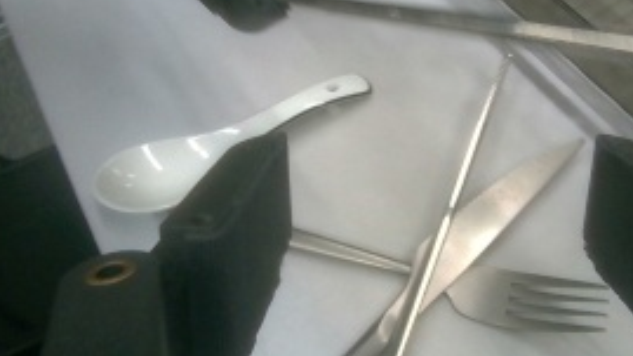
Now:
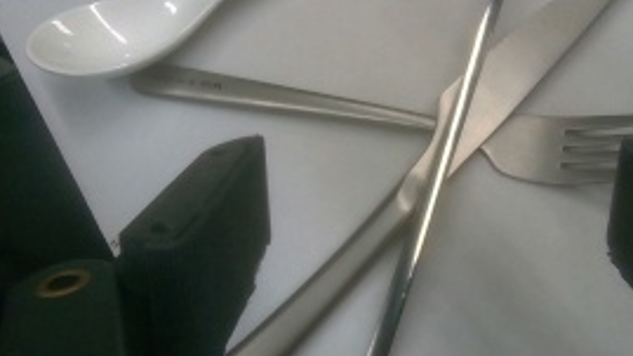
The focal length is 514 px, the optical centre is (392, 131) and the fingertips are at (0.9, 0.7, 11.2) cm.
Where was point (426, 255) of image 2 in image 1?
out of view
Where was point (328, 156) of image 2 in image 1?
[323, 290]
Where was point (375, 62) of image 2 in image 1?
[367, 212]
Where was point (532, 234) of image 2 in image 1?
out of view
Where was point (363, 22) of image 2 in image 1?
[360, 176]
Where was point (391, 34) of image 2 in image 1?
[382, 188]
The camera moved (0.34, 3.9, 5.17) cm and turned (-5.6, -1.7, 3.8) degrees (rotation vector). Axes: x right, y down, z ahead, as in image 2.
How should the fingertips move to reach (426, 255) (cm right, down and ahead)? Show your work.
In image 1: out of view, so can't triangulate
Depth by eye: about 15.8 cm
Right of the camera = (x - centre x) * depth / focal length = (426 - 392) * 15.8 / 514 = 1.0 cm
Down from the camera = (y - centre y) * depth / focal length = (255 - 131) * 15.8 / 514 = 3.8 cm
From the fingertips = (right, down, depth) - fingertips = (1.0, 3.8, 15.8) - (0.9, 0.7, 11.2) = (0.1, 3.1, 4.6) cm
Is that point where the fingertips would close? no
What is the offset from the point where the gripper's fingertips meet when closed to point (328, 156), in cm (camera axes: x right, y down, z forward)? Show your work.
In image 1: (323, 290)
Lens distortion: small
Without the rotation = (323, 290) rotated by (5.6, 1.7, -3.8) degrees = (349, 240)
Shift in y = 240 - 156 = 84 px
Pixels from centre = 240 - 131 = 109 px
Depth = (focal length * move down - pixels from centre * move ahead) / shift = (514 * 3.9 - 109 * 5.17) / 84 = (2004.6 - 563.53) / 84 = 1441.07 / 84 = 17.2 cm
Right of the camera = (x - centre x) * depth / focal length = (328 - 392) * 17.2 / 514 = -2.1 cm
Down from the camera = (y - centre y) * depth / focal length = (156 - 131) * 17.2 / 514 = 0.8 cm
From the fingertips = (right, down, depth) - fingertips = (-2.1, 0.8, 17.2) - (0.9, 0.7, 11.2) = (-3.0, 0.1, 6.0) cm
Is that point where the fingertips would close? no
